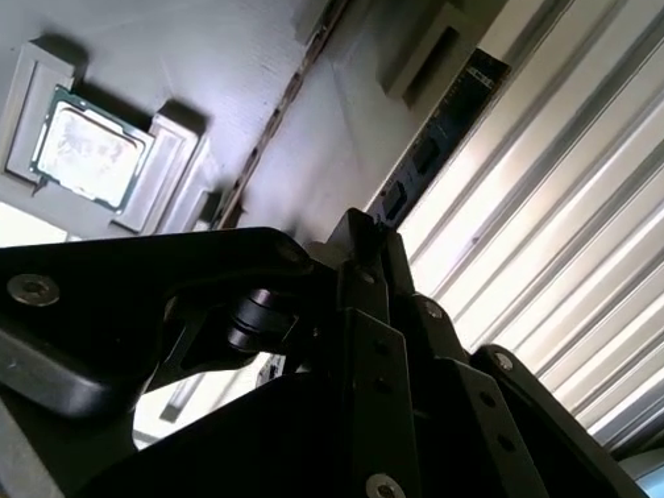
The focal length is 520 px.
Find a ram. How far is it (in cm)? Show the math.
Pixel: (439, 128)
Endpoints: (383, 222), (494, 58)
Span in the image = √((494 − 383)² + (222 − 58)²) = 198 px
Actual span ≈ 5.2 cm
Depth = focal length × actual span ÷ span in the image = 520 × 5.2 ÷ 198 = 13.7 cm
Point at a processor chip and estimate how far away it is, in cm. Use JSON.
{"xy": [88, 146], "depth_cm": 19.4}
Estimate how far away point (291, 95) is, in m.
0.197
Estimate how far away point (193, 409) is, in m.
0.291
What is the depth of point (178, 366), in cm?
9.5
